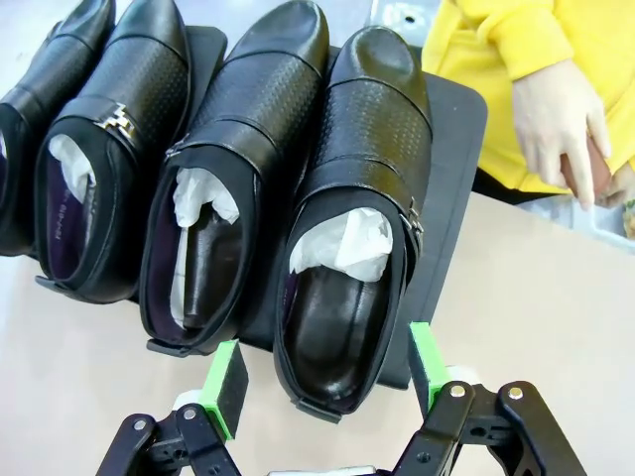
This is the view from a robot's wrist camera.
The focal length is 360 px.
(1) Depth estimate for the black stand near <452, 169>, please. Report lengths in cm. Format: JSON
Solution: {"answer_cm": 26.5}
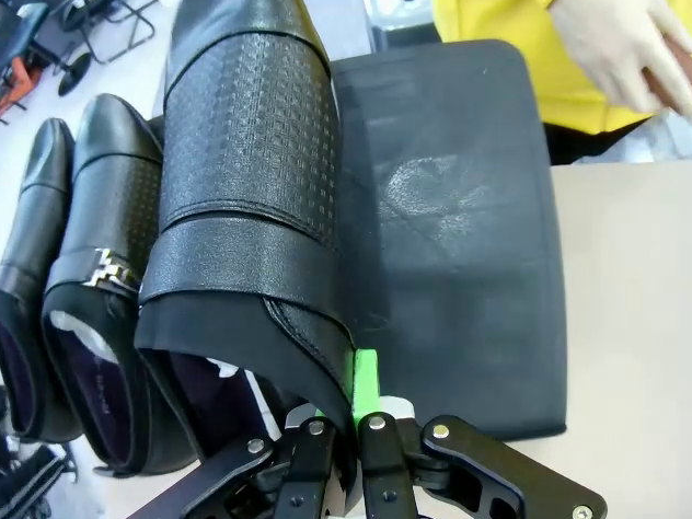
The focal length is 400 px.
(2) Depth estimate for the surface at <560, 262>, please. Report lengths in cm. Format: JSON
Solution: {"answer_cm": 20.9}
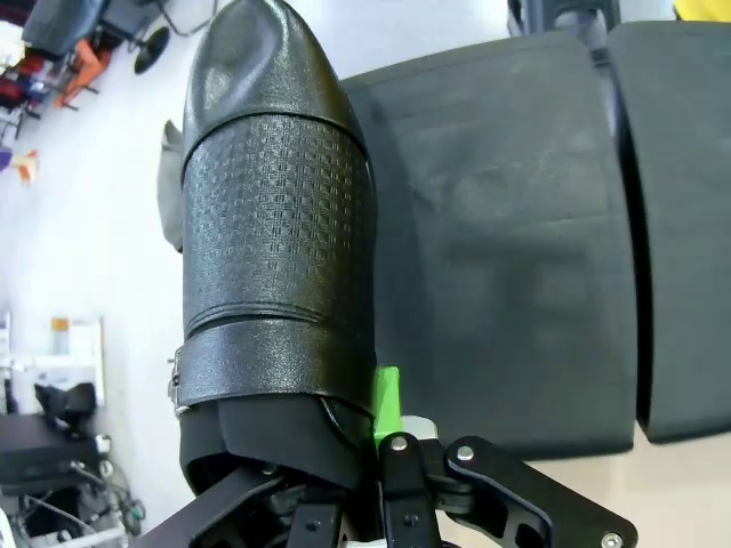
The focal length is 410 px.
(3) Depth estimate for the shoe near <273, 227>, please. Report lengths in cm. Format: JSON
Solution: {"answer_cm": 12.4}
